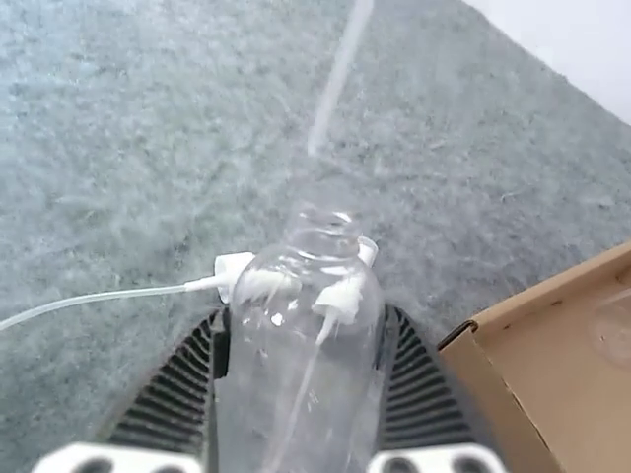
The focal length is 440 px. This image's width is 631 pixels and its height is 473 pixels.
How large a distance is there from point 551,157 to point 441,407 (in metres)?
0.31

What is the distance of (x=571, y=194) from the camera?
0.32 meters

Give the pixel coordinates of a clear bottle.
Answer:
(298, 295)

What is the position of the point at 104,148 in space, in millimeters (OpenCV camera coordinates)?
(-130, -53, 263)

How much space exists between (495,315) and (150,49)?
0.29 m

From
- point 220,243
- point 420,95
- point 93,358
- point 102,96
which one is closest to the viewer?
point 93,358

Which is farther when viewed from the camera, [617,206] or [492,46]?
[492,46]

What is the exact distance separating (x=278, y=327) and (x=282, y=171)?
0.545ft

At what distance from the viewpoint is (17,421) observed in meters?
0.18

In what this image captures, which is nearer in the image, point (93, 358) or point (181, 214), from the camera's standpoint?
point (93, 358)

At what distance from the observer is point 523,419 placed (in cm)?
16.8

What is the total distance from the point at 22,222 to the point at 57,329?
0.07 m

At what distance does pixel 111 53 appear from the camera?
12.17 inches

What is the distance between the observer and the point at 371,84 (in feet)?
1.14

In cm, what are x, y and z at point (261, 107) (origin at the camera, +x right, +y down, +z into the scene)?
(-4.4, -9.0, 30.8)

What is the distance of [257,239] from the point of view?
248 millimetres

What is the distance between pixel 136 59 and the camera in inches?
12.23

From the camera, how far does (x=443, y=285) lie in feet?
0.84
